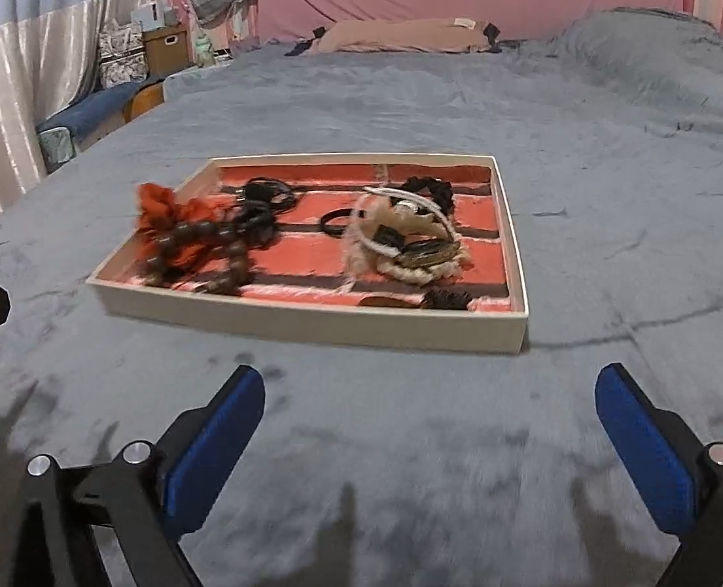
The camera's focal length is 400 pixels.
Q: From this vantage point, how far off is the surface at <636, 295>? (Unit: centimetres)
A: 25.6 cm.
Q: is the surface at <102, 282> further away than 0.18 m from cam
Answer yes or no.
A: Yes.
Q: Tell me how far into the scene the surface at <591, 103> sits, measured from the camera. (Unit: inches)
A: 26.4 in.
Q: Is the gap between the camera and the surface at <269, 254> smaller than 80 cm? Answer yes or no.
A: Yes.
